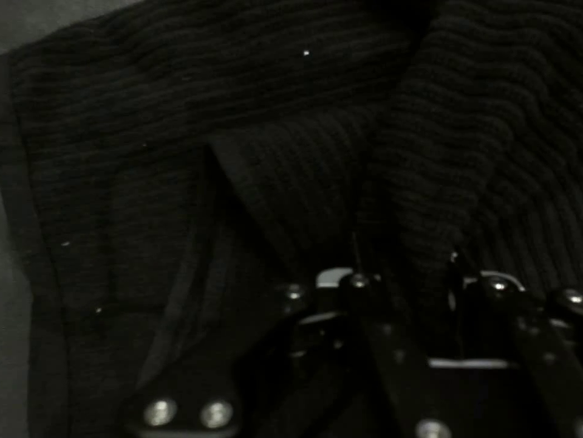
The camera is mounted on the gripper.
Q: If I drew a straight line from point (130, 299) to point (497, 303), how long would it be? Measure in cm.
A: Somewhere around 16.1 cm.
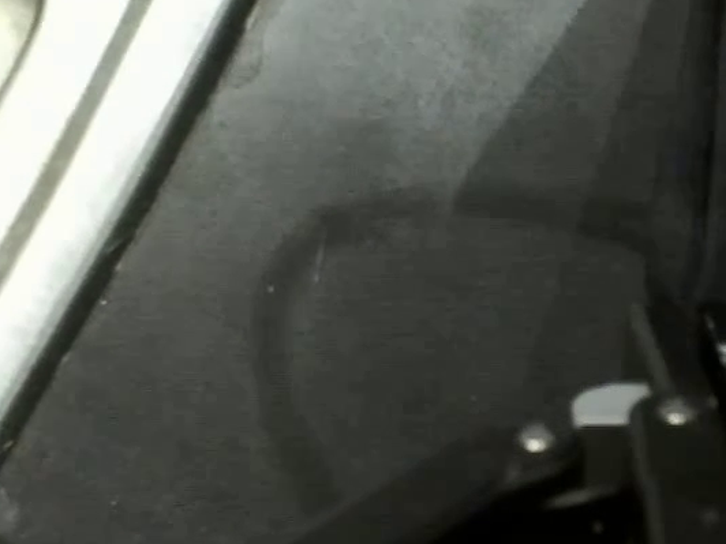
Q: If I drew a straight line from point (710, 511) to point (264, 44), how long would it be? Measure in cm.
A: Somewhere around 20.2 cm.
